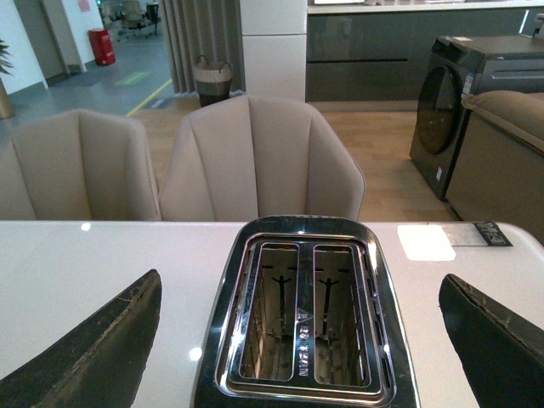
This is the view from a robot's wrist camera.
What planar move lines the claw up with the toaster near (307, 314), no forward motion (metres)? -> 0.020 to the right; 0.140 down
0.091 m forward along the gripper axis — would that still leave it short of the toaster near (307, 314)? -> Yes
